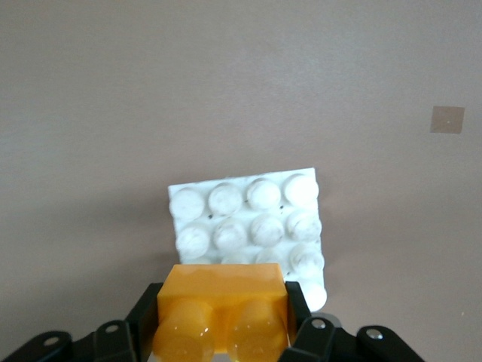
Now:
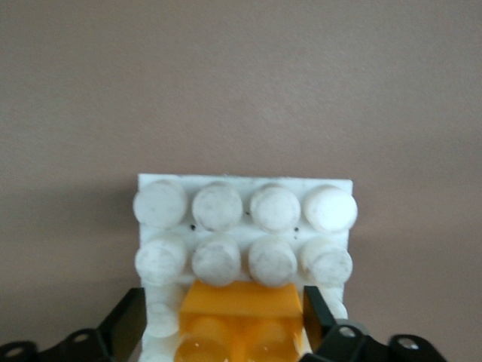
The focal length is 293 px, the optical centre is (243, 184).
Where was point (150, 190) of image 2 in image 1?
[179, 195]
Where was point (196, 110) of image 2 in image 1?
[202, 136]
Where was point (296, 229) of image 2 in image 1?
[281, 207]
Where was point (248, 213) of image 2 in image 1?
[246, 201]
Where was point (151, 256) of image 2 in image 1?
[187, 238]
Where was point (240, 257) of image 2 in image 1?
[246, 230]
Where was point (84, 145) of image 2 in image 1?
[128, 170]
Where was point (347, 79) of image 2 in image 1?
[301, 100]
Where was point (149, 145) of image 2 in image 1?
[173, 165]
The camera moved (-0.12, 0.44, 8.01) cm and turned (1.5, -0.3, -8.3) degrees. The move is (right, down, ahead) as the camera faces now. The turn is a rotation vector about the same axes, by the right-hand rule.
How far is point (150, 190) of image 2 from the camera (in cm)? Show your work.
Match in image 1: (179, 195)
Lens distortion: small
With the camera's turn undone = (179, 195) rotated by (-1.5, 0.3, 8.3) degrees = (179, 193)
Shift in x = 179 − 150 = 29 px
Pixels from centre = 179 − 243 = -64 px
Depth = (focal length × move right − pixels from centre × move ahead) / shift = (293 × (-0.12) − (-64) × 8.01) / 29 = (-35.16 − (-512.64)) / 29 = 477.48 / 29 = 16.5 cm
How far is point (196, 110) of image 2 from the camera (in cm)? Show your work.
Match in image 1: (202, 136)
Lens distortion: small
With the camera's turn undone = (202, 136) rotated by (-1.5, 0.3, 8.3) degrees = (210, 139)
Shift in y = 139 − 110 = 29 px
Pixels from centre = 139 − 184 = -45 px
Depth = (focal length × move down − pixels from centre × move ahead) / shift = (293 × 0.44 − (-45) × 8.01) / 29 = (128.92 − (-360.45)) / 29 = 489.37 / 29 = 16.9 cm
